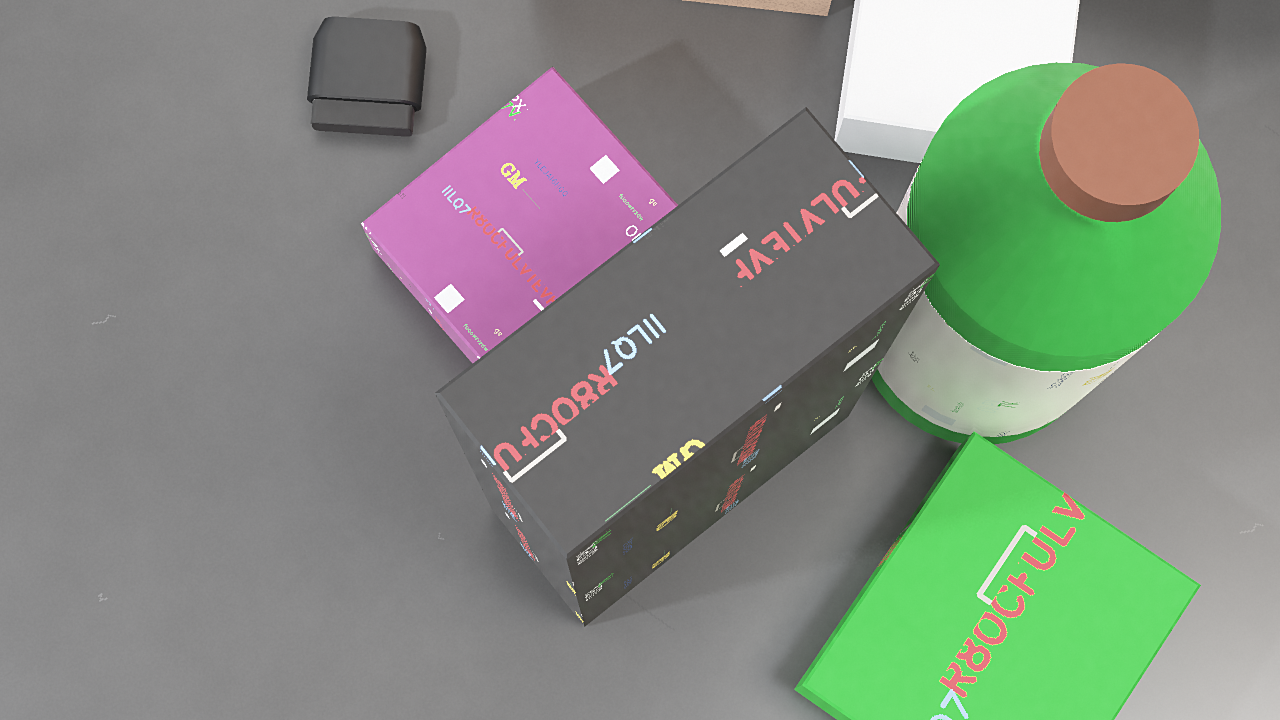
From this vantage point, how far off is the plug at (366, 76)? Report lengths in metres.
The depth is 0.599m.

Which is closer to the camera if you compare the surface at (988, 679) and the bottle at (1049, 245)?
The bottle at (1049, 245) is nearer.

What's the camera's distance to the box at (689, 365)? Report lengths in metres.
That's 0.412m.

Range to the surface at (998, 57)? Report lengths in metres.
It's roughly 0.581m from the lens.

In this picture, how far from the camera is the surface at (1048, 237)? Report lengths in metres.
0.445m or so.

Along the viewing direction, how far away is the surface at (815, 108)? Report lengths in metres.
I'd estimate 0.610m.

